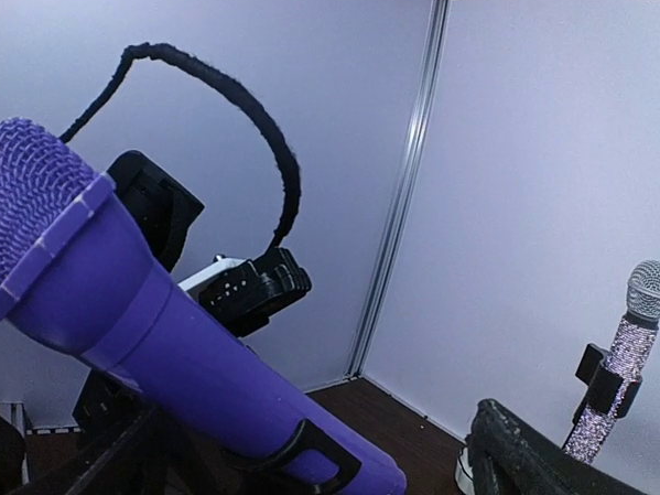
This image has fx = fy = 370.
up or down in the cam view to aim at the purple microphone seen at x=159, y=335
Answer: In image space, the end effector points at the purple microphone seen at x=159, y=335 after moving up.
am i left of the purple microphone seen at x=159, y=335
Answer: nope
